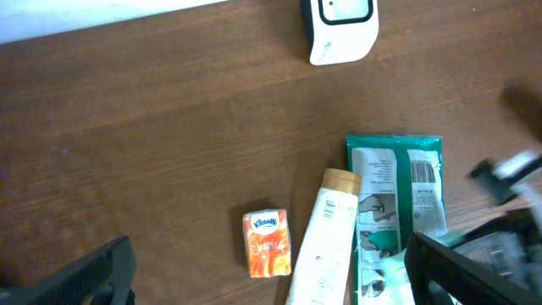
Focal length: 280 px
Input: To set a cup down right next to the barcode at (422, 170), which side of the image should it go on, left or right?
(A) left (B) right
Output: (B) right
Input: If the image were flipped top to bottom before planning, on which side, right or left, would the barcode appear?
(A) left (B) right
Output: (B) right
